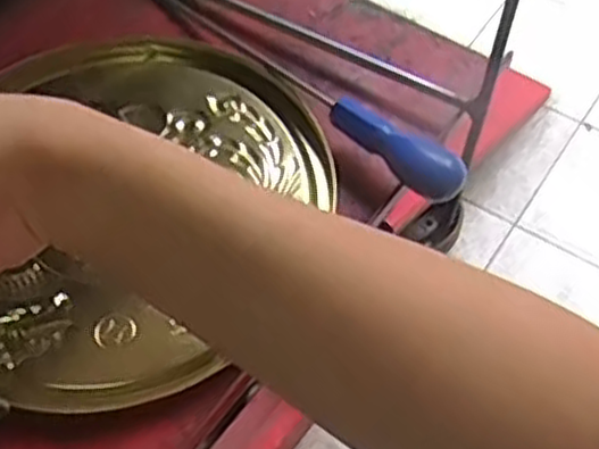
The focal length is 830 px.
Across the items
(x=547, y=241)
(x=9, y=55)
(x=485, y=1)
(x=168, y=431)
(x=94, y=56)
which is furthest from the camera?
(x=485, y=1)

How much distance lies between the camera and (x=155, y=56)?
0.554 m

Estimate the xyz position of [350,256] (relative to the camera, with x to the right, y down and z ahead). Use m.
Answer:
(0.018, 0.011, 0.288)

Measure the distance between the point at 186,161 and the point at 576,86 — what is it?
90.8cm

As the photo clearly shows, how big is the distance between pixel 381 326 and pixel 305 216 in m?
0.048

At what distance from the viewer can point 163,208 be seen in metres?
0.281

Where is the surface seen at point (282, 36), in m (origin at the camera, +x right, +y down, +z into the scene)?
(-0.011, -0.125, 0.557)

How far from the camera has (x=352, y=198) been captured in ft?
1.638

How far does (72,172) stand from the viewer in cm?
27.5

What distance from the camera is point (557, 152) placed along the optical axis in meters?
1.055

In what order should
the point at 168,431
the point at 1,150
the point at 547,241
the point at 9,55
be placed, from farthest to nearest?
the point at 547,241 > the point at 9,55 > the point at 168,431 > the point at 1,150

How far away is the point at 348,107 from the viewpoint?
492 mm

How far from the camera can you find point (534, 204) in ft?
3.332

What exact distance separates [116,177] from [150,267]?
3.7 cm

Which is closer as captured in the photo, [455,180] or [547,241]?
[455,180]

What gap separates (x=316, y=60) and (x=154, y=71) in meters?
0.106

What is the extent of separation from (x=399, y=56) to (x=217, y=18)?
128 millimetres

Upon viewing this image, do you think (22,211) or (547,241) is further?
(547,241)

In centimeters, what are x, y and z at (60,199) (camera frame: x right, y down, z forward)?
(-7.9, -0.8, 28.0)

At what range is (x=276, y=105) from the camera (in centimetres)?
52.5

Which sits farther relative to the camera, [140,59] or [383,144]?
[140,59]

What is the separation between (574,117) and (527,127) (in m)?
0.063

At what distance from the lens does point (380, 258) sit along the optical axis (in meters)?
0.291
